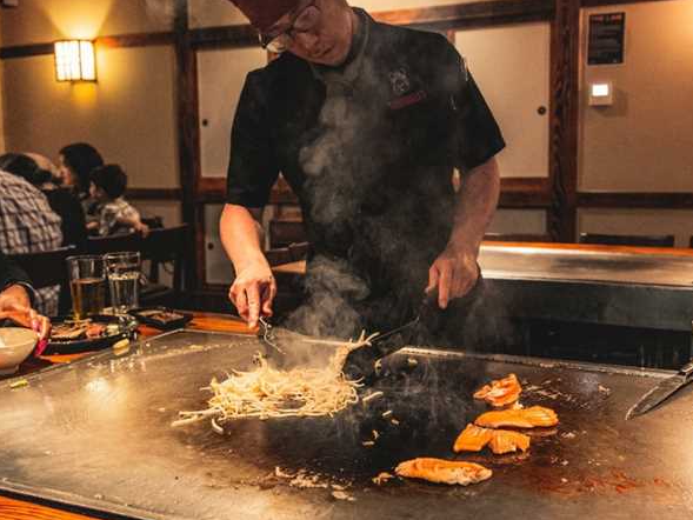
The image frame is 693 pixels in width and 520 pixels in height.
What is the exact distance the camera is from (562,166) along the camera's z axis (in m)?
6.65

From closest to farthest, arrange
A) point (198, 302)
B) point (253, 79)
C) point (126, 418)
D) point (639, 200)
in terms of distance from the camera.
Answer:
point (126, 418) → point (253, 79) → point (639, 200) → point (198, 302)

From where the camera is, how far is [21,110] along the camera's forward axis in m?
9.80

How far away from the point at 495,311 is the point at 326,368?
1.47 metres

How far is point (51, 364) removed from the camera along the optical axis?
2.24m

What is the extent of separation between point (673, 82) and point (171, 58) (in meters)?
5.48

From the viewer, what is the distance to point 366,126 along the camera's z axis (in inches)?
107

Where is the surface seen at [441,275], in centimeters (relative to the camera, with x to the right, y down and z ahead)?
(29, 5, 221)

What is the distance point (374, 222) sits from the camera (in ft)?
8.87

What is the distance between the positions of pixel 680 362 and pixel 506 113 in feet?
13.7

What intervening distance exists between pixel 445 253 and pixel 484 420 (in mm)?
817

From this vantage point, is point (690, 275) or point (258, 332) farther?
point (690, 275)

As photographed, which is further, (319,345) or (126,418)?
(319,345)

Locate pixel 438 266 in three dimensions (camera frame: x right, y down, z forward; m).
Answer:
(0.28, 0.02, 2.23)

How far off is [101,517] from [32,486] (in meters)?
0.20

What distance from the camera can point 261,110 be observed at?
2785 mm

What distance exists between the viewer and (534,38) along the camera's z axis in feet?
22.0

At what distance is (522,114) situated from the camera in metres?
6.82

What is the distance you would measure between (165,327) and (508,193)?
4870mm

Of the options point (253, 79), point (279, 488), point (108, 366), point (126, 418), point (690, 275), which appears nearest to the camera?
point (279, 488)

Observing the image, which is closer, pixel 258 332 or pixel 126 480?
pixel 126 480

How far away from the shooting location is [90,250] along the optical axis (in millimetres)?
4806

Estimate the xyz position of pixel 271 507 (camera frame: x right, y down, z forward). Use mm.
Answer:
(-128, 422, 1272)
